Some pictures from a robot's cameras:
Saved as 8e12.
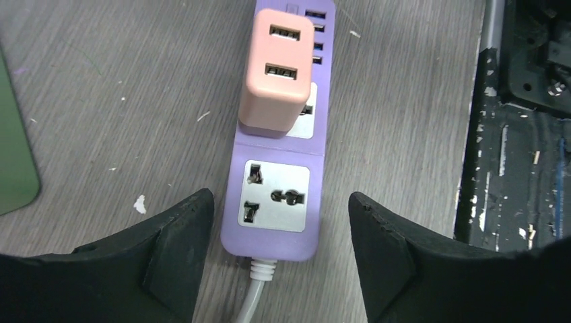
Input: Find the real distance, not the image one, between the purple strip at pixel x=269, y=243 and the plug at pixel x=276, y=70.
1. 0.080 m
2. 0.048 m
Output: 1.
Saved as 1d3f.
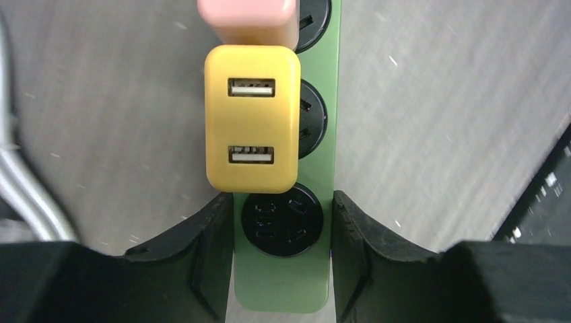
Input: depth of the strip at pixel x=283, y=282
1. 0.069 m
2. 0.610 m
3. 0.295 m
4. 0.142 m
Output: 4.
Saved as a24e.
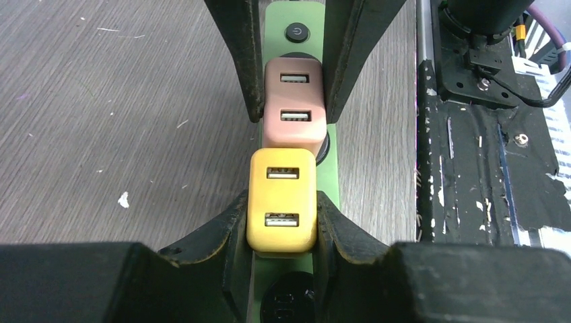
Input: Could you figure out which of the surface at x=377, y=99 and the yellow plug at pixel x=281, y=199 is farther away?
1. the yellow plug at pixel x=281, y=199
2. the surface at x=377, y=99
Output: 2.
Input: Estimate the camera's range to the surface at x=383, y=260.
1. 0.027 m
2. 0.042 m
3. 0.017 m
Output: 2.
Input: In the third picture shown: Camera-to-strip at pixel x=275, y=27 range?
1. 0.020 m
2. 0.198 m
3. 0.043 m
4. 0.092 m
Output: 2.
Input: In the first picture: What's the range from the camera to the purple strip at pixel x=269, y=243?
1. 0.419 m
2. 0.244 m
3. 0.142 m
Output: 3.
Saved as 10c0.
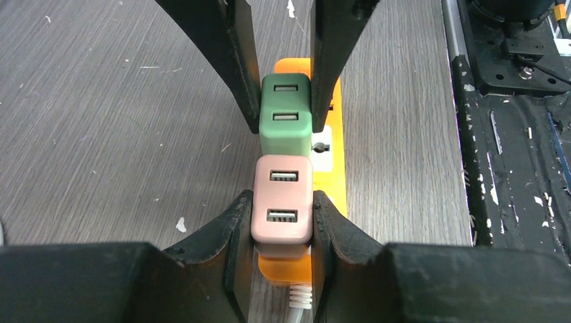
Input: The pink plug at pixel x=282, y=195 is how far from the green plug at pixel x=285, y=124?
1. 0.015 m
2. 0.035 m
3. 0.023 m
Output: 2.
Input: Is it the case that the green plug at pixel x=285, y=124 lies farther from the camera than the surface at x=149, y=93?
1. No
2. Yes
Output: 1.
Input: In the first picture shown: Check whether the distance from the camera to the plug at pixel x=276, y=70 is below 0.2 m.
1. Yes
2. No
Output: 1.
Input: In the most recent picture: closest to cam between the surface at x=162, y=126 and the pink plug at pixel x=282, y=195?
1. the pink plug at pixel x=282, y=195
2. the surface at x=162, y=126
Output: 1.
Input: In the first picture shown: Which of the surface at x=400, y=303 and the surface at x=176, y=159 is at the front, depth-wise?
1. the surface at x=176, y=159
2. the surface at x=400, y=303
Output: 2.
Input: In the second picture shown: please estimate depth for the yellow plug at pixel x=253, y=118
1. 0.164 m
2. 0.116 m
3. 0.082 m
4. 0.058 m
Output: 3.
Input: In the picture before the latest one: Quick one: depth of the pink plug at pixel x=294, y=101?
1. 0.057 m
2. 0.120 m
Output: 2.
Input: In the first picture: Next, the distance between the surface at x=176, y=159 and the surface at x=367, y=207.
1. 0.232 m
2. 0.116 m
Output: 2.
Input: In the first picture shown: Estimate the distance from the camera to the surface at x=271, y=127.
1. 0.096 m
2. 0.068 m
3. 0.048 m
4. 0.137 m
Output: 4.
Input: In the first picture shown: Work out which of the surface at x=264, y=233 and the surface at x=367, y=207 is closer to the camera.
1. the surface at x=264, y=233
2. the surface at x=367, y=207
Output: 2.
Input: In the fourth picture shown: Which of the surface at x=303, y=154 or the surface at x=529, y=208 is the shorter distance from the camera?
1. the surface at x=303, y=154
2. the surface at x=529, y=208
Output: 1.
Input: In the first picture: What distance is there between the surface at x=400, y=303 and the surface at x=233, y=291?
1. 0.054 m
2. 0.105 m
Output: 2.
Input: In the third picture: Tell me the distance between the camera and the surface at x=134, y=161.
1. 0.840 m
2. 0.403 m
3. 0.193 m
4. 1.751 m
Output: 3.
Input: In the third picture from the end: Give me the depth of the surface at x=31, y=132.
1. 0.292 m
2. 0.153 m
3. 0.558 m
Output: 2.
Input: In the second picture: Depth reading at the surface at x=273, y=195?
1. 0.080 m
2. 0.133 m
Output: 2.
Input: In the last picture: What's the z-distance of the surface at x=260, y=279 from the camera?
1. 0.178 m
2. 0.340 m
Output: 1.
